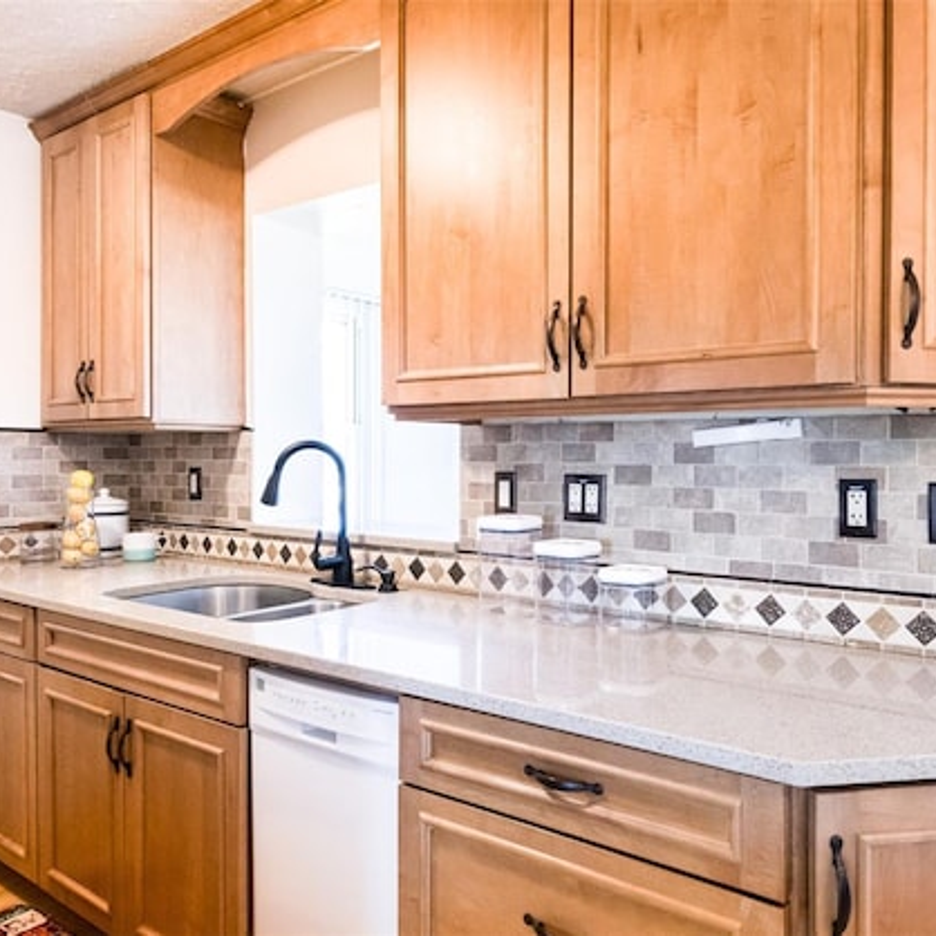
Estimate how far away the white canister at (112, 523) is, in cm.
293.2
